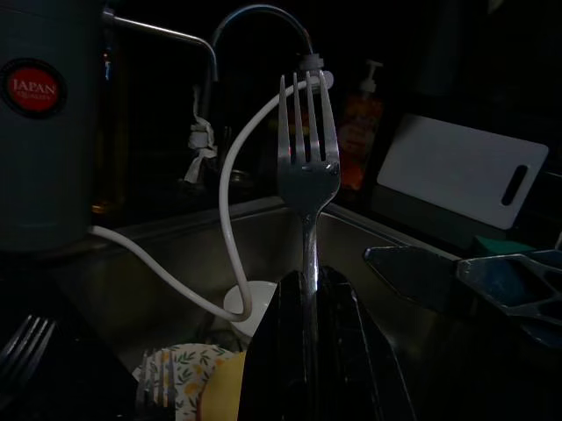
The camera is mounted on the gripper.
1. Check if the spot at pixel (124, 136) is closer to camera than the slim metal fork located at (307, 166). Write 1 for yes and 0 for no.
0
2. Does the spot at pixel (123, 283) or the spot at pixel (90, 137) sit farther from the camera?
The spot at pixel (123, 283)
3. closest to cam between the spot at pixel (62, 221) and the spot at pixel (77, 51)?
The spot at pixel (77, 51)
